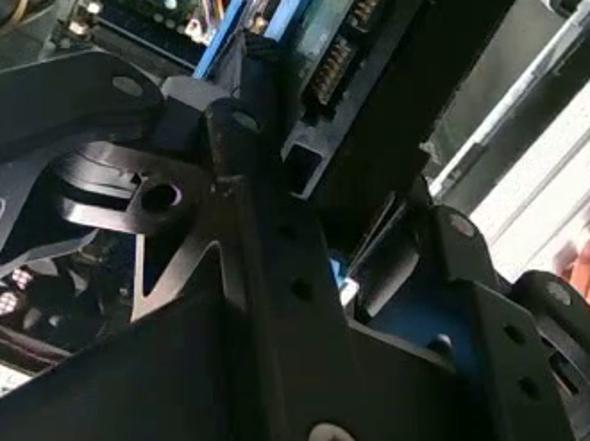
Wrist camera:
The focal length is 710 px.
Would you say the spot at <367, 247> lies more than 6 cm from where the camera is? yes
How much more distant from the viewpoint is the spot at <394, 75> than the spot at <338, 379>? 4.0 cm more distance.
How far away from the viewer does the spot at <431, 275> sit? Looks like 11.6 cm.
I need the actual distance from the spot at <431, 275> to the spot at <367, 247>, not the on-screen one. Approximately 1.7 cm.
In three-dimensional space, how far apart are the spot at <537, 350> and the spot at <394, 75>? Close to 4.7 cm.
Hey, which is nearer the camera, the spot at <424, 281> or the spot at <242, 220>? Should be the spot at <242, 220>.
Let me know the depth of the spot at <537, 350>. 9.6 cm.
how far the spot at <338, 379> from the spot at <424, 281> Roughly 4.6 cm.
